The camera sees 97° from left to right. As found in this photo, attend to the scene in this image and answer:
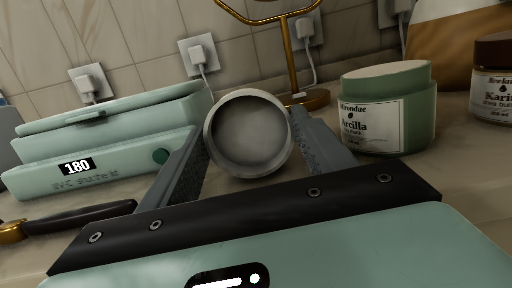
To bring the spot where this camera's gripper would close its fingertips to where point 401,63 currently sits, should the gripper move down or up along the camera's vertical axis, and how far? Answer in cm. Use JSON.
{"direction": "up", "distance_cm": 5.2}

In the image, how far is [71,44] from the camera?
1.753 ft

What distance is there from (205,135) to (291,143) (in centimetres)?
6.6

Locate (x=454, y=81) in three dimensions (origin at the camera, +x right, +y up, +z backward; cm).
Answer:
(23.4, 7.4, -26.7)

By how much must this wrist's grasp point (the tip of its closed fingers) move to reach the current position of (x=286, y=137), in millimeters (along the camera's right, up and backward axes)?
(31, -6, -4)

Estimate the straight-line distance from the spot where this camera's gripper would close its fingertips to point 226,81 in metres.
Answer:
0.413

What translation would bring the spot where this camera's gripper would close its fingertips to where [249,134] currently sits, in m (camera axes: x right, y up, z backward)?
(0.000, -0.004, -0.003)

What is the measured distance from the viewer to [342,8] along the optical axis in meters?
0.513

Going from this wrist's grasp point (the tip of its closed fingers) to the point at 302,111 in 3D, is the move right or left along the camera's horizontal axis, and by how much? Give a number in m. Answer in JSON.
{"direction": "right", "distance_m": 0.039}

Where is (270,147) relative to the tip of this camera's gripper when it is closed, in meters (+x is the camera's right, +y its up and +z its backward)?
(0.018, -0.015, -0.007)

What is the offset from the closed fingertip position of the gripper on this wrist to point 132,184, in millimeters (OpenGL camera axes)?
(-125, -55, -55)

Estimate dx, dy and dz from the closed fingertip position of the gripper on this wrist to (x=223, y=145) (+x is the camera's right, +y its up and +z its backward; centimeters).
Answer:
(-2.2, -1.3, -0.6)

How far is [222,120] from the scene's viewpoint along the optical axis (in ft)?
0.604

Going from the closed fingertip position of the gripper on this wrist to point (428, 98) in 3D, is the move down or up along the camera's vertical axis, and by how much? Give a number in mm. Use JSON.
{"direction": "up", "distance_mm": 19}

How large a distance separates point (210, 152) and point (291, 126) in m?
0.065

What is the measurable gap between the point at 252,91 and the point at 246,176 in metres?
0.068

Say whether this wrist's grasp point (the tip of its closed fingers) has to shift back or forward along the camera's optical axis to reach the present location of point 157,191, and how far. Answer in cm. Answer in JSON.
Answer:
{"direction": "back", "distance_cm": 7.6}

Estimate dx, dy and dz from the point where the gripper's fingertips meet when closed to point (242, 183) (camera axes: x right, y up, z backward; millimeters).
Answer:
(-5, -44, -1)

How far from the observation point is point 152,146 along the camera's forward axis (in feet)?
0.792

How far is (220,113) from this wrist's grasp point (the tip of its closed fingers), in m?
0.026
